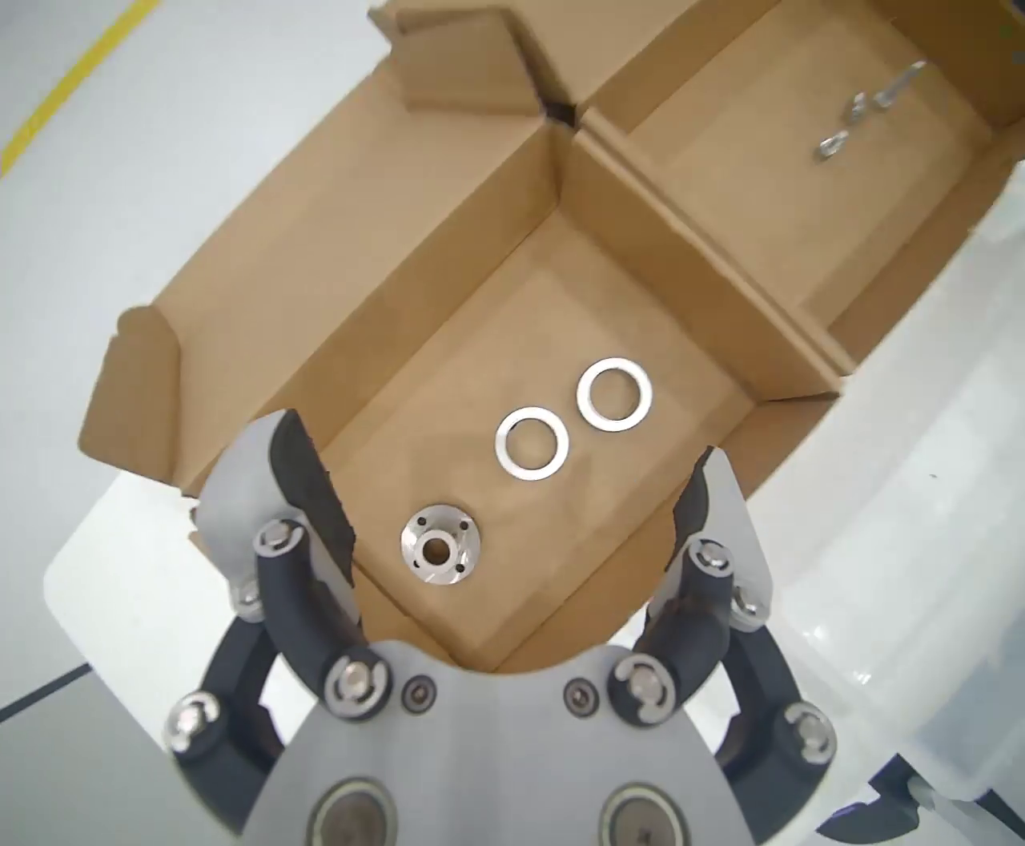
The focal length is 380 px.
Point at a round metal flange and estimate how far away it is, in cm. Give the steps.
Pixel: (439, 541)
Edges: (440, 504), (440, 585)
Size in the image = 585 - 504 = 81 px
Real size ≈ 5.6 cm
Depth = focal length · real size / size in the image = 380 · 5.6 / 81 = 26.3 cm
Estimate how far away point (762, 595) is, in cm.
8.2
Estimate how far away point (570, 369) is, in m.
0.271
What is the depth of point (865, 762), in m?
0.265
